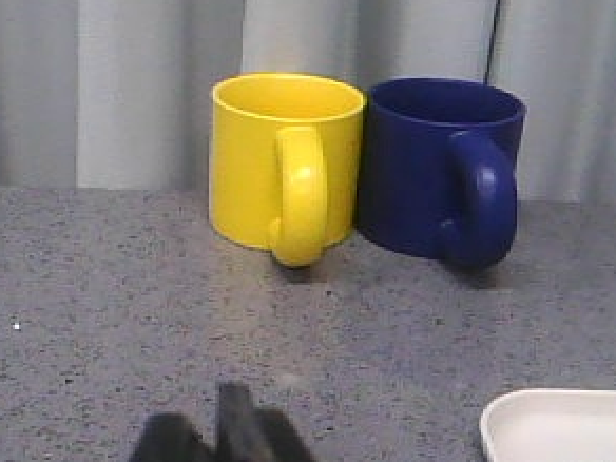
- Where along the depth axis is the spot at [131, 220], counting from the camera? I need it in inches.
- About 24.5in.
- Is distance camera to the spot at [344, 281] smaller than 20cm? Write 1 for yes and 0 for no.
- 0
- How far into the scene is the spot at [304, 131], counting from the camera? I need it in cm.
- It's about 56.1cm away.
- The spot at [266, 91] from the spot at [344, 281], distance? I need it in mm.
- Close to 137mm.
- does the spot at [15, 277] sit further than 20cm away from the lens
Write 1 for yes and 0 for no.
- 1
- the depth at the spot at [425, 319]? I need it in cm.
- Maybe 53.6cm.
